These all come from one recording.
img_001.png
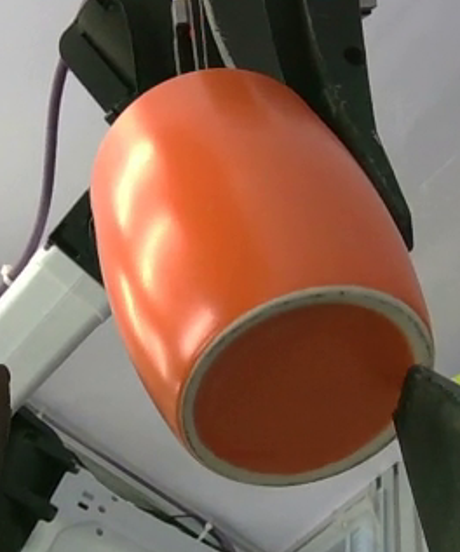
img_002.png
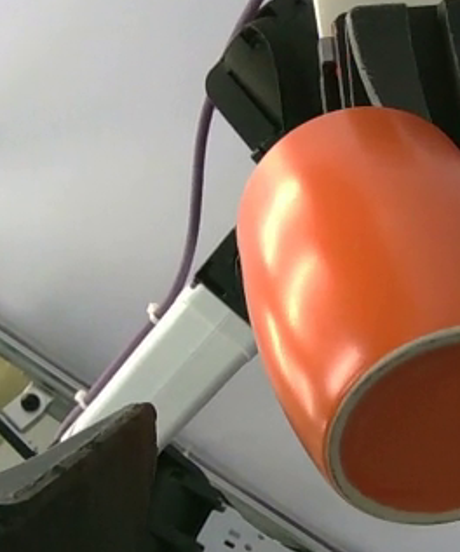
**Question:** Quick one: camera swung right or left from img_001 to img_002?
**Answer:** left

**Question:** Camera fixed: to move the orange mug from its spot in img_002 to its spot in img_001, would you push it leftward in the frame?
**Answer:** yes

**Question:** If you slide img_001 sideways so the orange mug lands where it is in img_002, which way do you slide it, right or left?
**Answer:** right

